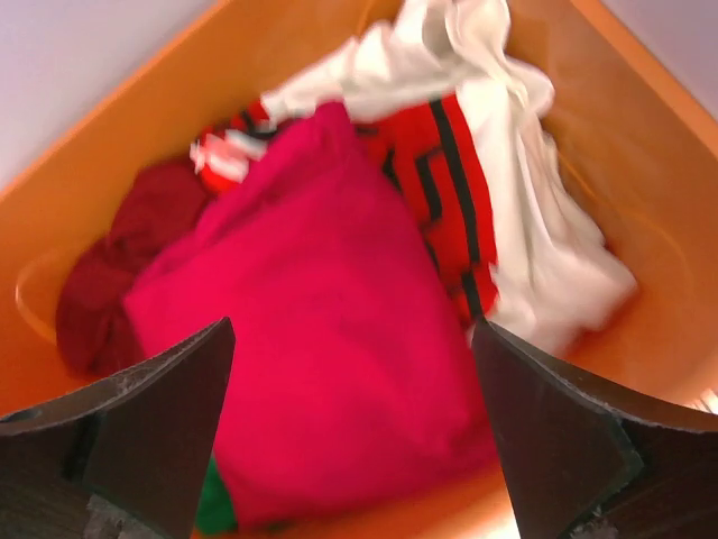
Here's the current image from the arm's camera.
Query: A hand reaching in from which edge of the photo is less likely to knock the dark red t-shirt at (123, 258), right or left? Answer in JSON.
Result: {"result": "right"}
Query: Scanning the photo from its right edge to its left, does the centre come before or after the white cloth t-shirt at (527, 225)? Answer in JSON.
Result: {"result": "after"}
